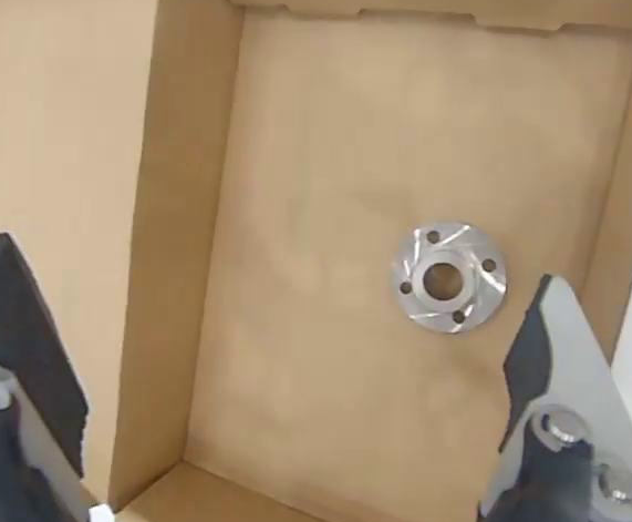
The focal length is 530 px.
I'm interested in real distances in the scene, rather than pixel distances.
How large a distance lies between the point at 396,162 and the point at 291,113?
2.49 inches

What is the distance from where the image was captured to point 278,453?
31.0cm

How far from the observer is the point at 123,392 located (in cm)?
27.0

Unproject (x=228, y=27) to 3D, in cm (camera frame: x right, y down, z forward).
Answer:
(-4.7, -12.7, 28.3)

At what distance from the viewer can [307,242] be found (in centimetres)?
29.3

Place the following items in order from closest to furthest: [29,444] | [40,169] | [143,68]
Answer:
[29,444] < [143,68] < [40,169]

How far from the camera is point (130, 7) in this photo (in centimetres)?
25.9

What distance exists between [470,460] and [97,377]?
0.655 ft

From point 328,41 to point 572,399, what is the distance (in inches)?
9.14

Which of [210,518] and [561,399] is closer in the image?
[561,399]

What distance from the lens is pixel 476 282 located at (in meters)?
0.269

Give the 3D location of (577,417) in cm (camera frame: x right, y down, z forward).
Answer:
(4.2, 2.5, 9.0)

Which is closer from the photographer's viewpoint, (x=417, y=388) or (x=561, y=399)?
(x=561, y=399)

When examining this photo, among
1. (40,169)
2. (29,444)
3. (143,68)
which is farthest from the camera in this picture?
(40,169)

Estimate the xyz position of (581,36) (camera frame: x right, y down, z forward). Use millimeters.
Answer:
(118, -100, 245)

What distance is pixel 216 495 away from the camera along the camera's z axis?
11.57 inches

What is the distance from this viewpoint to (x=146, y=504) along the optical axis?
0.892ft

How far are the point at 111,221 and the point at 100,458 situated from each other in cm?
12.9

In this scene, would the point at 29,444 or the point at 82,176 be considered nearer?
the point at 29,444

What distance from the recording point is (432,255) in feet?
0.895

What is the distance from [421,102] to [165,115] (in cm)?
12.7

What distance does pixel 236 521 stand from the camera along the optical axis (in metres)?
0.280

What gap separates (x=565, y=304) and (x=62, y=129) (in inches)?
10.75
